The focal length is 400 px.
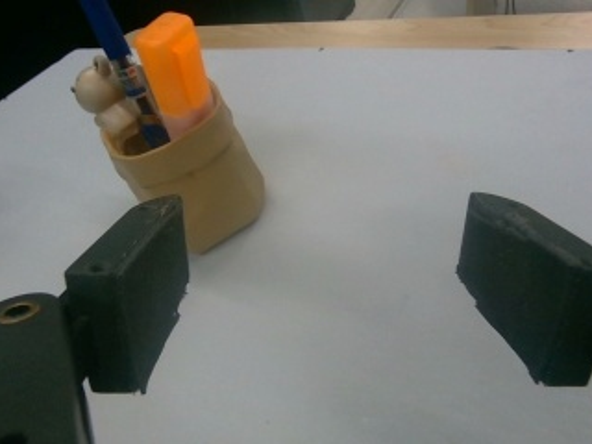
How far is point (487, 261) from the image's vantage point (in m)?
0.09

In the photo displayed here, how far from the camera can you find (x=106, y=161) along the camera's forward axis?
0.34 m

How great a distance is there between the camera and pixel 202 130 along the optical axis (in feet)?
0.62

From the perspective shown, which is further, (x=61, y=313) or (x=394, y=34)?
(x=394, y=34)

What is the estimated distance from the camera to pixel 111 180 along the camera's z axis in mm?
320

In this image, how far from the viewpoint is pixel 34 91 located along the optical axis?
506mm

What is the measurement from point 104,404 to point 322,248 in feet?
0.43

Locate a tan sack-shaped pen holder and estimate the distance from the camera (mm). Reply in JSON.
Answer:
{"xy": [197, 180], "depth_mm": 202}

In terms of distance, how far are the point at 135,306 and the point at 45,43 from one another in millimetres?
1005

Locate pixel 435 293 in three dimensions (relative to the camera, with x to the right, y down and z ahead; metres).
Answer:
(0.065, 0.033, 0.187)

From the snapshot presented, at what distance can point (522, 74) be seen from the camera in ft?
0.92

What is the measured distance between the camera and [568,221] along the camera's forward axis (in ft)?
0.64

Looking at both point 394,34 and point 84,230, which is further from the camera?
point 394,34

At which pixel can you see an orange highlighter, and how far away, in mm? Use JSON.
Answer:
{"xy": [172, 73], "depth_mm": 167}

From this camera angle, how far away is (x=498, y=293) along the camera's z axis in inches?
3.45

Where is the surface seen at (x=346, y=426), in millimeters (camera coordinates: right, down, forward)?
(20, 80, 158)

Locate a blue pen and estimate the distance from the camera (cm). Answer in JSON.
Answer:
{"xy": [117, 50], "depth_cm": 19.5}

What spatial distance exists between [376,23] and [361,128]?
8.59 inches

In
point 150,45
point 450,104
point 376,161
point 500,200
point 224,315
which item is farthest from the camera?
point 450,104

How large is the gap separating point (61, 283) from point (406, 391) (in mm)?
215
